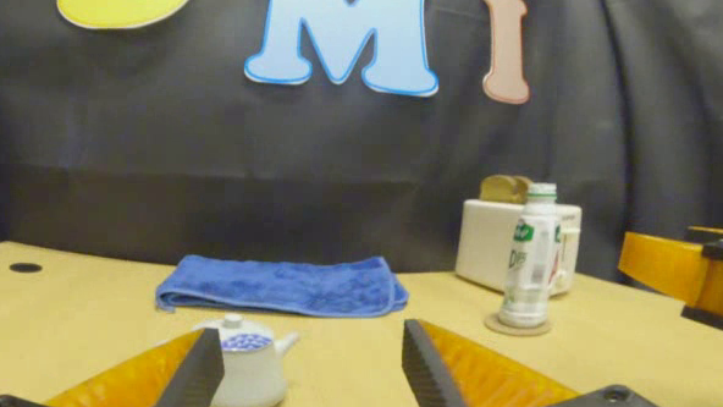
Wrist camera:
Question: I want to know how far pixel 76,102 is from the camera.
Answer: 55 centimeters.

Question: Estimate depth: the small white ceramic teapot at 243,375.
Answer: 26 centimeters.

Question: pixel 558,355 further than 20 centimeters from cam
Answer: Yes.

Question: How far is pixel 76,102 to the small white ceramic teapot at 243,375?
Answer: 63 centimeters.

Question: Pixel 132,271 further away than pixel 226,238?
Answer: No.

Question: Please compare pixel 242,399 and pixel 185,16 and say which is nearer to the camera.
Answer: Pixel 242,399.

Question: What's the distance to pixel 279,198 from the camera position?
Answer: 68 centimeters.

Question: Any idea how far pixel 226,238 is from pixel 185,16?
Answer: 49 centimeters.

